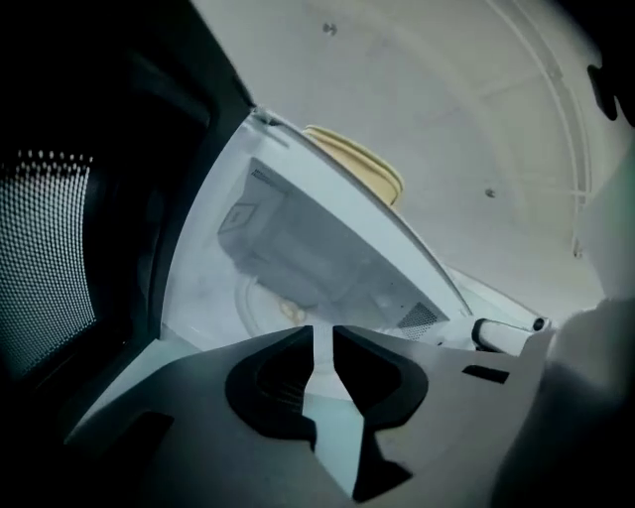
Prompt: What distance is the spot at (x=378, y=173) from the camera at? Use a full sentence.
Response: The distance from the camera to the spot at (x=378, y=173) is 14.6 centimetres.

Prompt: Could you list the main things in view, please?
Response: I can see a gripper, an open microwave-like appliance, a dark door with a mesh window, and a yellow tray-like object.

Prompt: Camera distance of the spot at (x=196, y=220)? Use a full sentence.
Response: The spot at (x=196, y=220) sits 8.7 centimetres from the camera.

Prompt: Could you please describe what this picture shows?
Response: A gripper with black fingertips is in front of what looks like an open microwave with a pale interior, with a yellow tray-like object just beyond it.

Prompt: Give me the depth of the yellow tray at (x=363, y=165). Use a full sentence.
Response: The z-distance from the camera to the yellow tray at (x=363, y=165) is 14.8 centimetres.

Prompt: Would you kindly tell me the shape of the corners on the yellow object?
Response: Its corners are rounded.

